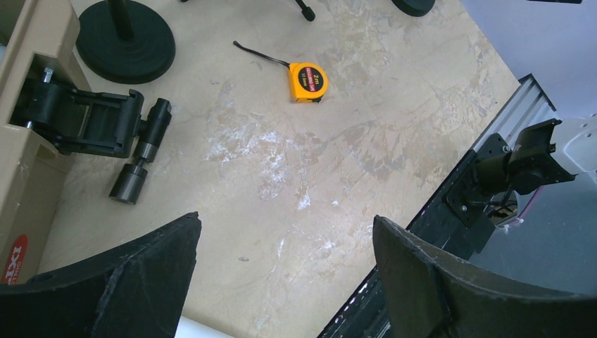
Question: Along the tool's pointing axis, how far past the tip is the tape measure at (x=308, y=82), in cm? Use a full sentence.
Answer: The approach depth from the fingertips to the tape measure at (x=308, y=82) is about 30.8 centimeters.

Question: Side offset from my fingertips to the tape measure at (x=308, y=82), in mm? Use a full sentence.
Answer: The lateral move that lines the hand up with the tape measure at (x=308, y=82) is 16 millimeters to the right.

